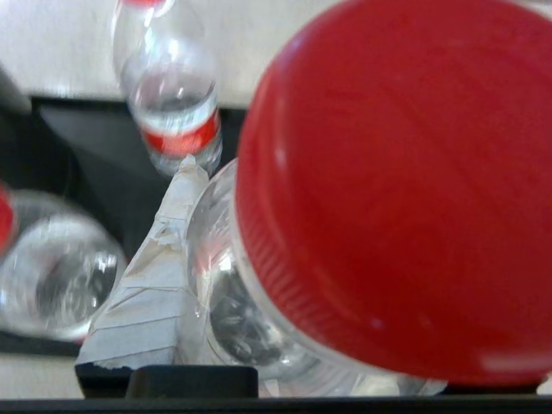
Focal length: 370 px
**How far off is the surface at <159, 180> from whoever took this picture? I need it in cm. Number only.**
34.5

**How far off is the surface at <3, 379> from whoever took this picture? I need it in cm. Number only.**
27.2

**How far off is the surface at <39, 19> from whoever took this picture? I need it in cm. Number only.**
39.1

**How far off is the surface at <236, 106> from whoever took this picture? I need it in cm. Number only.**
38.2

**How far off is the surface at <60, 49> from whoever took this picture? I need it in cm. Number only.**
38.2

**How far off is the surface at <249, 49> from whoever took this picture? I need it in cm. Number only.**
40.4

